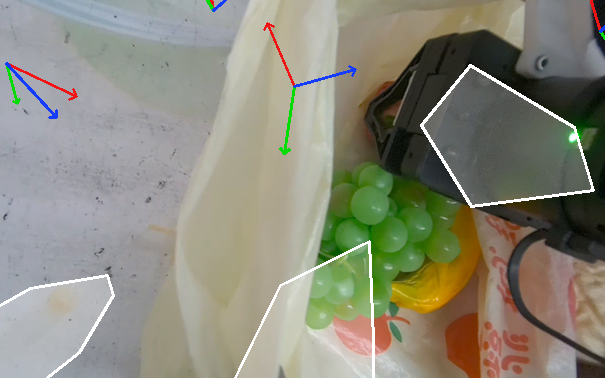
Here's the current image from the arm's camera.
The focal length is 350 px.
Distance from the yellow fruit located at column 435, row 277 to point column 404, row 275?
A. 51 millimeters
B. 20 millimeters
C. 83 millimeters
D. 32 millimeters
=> B
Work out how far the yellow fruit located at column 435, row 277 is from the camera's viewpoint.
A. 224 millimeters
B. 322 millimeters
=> A
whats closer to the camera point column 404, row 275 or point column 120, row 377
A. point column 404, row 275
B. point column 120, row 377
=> B
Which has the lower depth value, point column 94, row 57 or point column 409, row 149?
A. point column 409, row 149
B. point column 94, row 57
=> A
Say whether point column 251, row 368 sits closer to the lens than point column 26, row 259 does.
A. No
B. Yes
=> B
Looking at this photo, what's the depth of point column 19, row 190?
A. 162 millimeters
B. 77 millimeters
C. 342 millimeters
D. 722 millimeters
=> A
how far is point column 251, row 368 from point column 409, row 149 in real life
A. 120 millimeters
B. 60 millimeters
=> A
